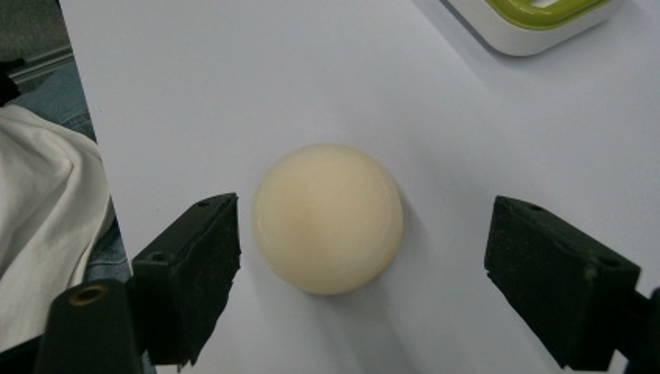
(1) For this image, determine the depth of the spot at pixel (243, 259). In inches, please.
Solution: 6.7
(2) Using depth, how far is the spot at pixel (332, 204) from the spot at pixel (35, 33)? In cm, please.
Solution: 169.3
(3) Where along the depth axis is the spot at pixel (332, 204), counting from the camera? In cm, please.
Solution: 14.0
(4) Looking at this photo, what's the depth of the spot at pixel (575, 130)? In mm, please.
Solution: 182
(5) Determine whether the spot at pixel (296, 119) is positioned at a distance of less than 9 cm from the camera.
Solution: Nope
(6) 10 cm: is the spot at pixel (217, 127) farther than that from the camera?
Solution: Yep
